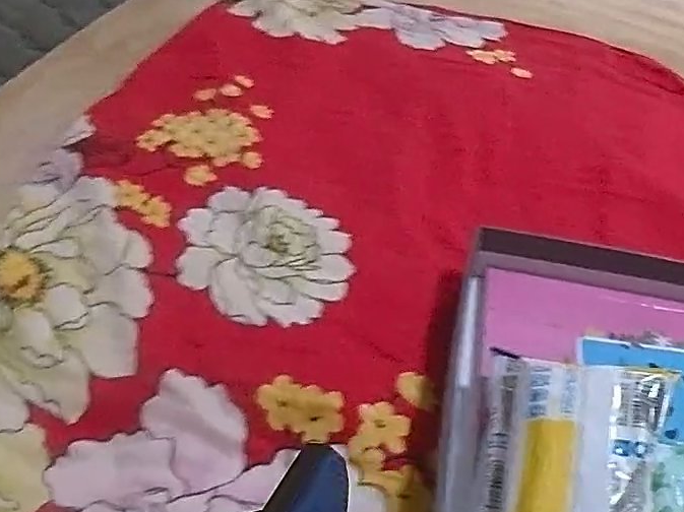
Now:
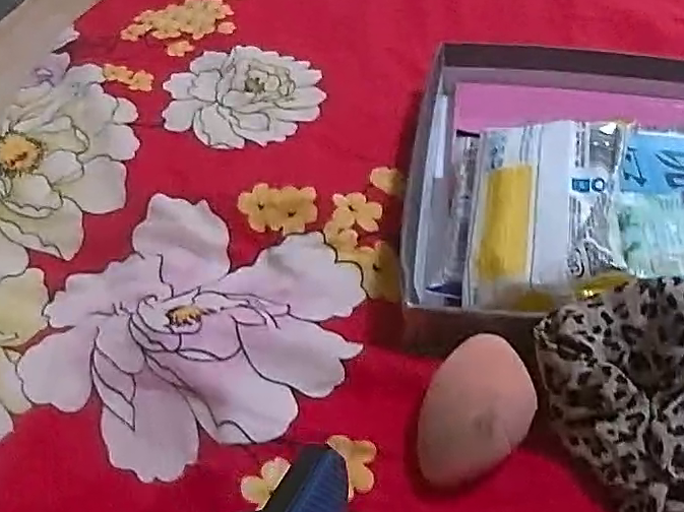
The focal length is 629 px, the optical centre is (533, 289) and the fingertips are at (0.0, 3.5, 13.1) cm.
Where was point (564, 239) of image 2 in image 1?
[602, 511]
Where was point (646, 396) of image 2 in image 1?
out of view
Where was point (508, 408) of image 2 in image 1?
out of view
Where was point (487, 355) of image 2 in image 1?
out of view
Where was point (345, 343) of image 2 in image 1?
out of view
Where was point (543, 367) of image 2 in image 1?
out of view
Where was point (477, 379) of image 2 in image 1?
out of view
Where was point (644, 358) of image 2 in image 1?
out of view
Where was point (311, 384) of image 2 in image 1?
out of view
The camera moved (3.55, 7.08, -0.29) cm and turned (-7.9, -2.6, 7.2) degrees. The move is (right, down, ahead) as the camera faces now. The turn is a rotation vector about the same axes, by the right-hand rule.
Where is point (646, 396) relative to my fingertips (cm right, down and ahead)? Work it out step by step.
Match in image 1: out of view, so can't triangulate
Depth by eye: about 23.3 cm
Right of the camera: about 4.3 cm
Down from the camera: about 4.1 cm
Offset = (right, down, depth) - fingertips = (4.3, 4.1, 23.3) - (0.0, 3.5, 13.1) = (4.3, 0.6, 10.2) cm
Between the fingers? no
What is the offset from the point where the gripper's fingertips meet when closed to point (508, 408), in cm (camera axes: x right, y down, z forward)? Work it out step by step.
Match in image 1: out of view, so can't triangulate
Depth by eye: about 21.1 cm
Right of the camera = (x - centre x) * depth / focal length = (508 - 533) * 21.1 / 629 = -0.8 cm
Down from the camera = (y - centre y) * depth / focal length = (408 - 289) * 21.1 / 629 = 4.0 cm
Offset = (right, down, depth) - fingertips = (-0.8, 4.0, 21.1) - (0.0, 3.5, 13.1) = (-0.8, 0.5, 8.0) cm
Between the fingers? no
